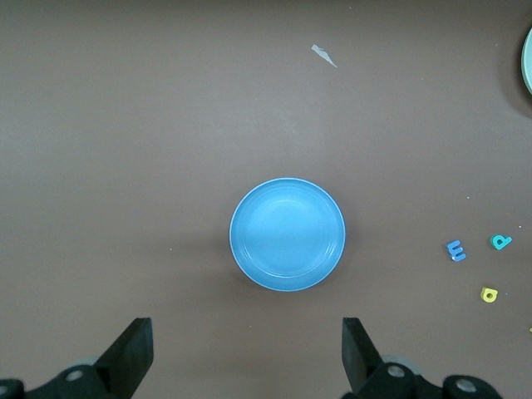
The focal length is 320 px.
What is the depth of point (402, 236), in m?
0.577
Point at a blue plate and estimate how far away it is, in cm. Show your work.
Pixel: (287, 232)
Opposite edges: (229, 234), (344, 234)
Size in the image = 344 − 229 = 115 px
True size ≈ 19.7 cm
Depth = focal length × true size ÷ size in the image = 320 × 19.7 ÷ 115 = 54.8 cm
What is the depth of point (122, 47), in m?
0.547
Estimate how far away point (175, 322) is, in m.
0.594
